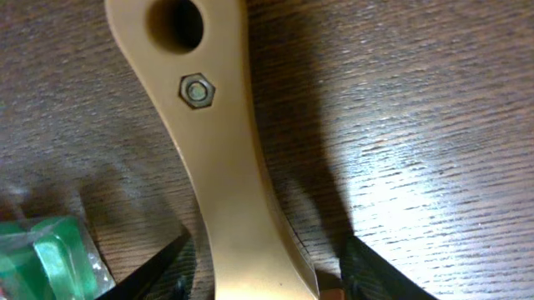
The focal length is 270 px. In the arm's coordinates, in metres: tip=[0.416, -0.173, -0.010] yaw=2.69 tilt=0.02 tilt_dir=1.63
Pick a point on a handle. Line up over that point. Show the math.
Handle: pixel (189, 67)
Going straight down, the gripper lands at: (264, 248)
Gap right in the picture ≈ -0.014 m
Gap up in the picture ≈ 0.064 m
Picture right, in the arm's axes = (cos(yaw), sin(yaw)) = (cos(2.69), sin(2.69)) = (-0.900, 0.436)
Picture up, in the arm's axes = (-sin(yaw), cos(yaw)) = (-0.436, -0.900)
Move = gap right × picture right + gap up × picture up = -0.014 × (-0.900, 0.436) + 0.064 × (-0.436, -0.900) = (-0.015, -0.064) m
New position = tip + move = (0.416, -0.173) + (-0.015, -0.064) = (0.401, -0.237) m
Length of the move = √((-0.015)² + (-0.064)²) = 0.066 m
Lined up already (within 0.02 m)? 0.066 ≥ 0.02, so no
